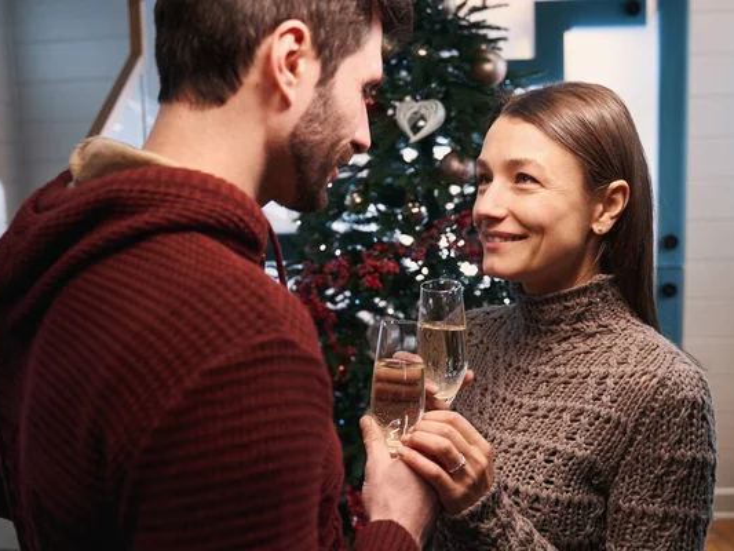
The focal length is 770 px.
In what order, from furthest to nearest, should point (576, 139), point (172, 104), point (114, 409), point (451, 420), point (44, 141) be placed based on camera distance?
point (44, 141) > point (576, 139) > point (451, 420) > point (172, 104) > point (114, 409)

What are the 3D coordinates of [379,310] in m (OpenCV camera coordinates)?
(0.05, 0.13, 2.95)

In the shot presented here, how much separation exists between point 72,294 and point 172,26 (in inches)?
13.1

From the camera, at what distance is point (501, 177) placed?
1421mm

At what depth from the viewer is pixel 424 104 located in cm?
278

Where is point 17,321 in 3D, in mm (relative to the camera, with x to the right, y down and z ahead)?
(-348, 46, 758)

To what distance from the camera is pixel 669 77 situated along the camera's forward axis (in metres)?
3.84

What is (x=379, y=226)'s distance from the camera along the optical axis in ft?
9.51

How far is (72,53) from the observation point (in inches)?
188

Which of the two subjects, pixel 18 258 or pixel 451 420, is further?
pixel 451 420

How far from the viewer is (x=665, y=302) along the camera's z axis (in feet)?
12.9

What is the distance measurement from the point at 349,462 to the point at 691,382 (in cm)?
172

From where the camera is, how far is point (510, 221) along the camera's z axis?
54.7 inches

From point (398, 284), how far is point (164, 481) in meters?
2.28

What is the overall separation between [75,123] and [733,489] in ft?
14.2

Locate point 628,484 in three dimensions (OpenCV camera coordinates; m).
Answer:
(0.42, 0.34, 1.26)

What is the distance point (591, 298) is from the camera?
1.41m

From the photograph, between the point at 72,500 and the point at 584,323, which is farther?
the point at 584,323

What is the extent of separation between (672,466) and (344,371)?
1.70 meters

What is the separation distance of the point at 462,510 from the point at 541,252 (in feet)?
1.57

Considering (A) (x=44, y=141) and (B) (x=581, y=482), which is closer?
(B) (x=581, y=482)

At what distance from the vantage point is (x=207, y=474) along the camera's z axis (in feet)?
2.04

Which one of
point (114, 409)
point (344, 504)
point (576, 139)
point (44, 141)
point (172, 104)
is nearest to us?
point (114, 409)
